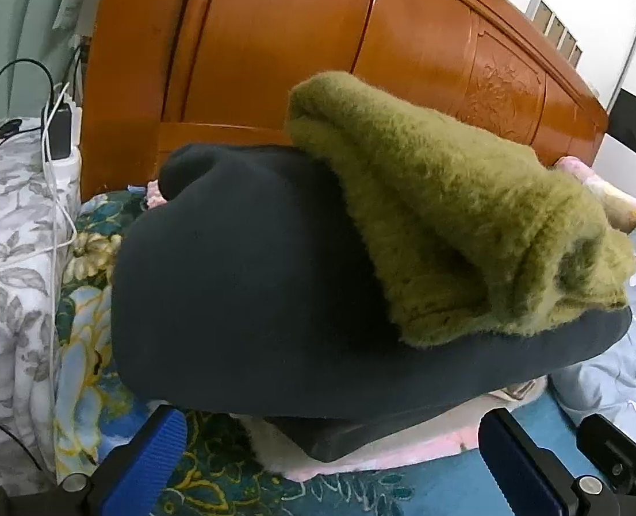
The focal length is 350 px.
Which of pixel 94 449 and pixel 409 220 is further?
pixel 94 449

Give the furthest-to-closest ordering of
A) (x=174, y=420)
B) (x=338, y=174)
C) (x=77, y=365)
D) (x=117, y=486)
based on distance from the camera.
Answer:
(x=77, y=365)
(x=338, y=174)
(x=174, y=420)
(x=117, y=486)

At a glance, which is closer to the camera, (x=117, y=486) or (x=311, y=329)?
(x=117, y=486)

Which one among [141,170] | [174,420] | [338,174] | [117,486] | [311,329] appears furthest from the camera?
[141,170]

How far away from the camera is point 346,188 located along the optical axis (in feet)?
0.527

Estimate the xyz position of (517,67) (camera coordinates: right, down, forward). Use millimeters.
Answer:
(516, -526, 731)

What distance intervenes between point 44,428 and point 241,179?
27.7 cm

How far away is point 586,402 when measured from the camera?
1.222ft

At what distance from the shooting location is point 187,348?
0.110 m

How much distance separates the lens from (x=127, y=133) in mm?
459

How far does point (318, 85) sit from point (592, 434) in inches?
9.55

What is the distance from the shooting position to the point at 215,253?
0.122 m

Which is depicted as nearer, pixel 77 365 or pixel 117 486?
pixel 117 486

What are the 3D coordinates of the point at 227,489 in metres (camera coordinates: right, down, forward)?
(-0.074, 0.180, 0.228)

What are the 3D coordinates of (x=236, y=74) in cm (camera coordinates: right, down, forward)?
(-12.8, -28.9, 49.1)

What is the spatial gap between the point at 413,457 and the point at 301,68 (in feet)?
1.881

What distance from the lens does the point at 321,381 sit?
12.8cm

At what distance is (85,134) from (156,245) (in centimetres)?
46.3

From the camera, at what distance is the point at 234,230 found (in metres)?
0.131

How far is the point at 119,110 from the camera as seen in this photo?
434 mm

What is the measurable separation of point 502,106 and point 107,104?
2.866ft

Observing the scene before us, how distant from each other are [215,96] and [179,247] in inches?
18.42

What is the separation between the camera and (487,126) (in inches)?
30.94
